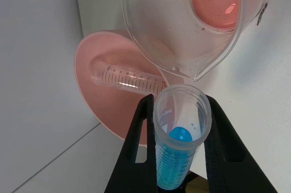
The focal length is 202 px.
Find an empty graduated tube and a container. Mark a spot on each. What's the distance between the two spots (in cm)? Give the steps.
Empty graduated tube: at (128, 80), depth ≈ 25.7 cm
Container: at (188, 38), depth ≈ 23.4 cm
Offset in the image plane ≈ 8.6 cm
Depth offset = 25.7 - 23.4 = 2.3 cm
Straight-line distance = sqrt(offset in the image plane^2 + depth offset^2) = sqrt(8.6^2 + 2.3^2) = 8.9 cm
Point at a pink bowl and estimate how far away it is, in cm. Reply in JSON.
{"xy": [110, 106], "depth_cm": 30.3}
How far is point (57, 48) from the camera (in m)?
0.298
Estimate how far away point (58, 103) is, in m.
0.339
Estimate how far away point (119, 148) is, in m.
0.601
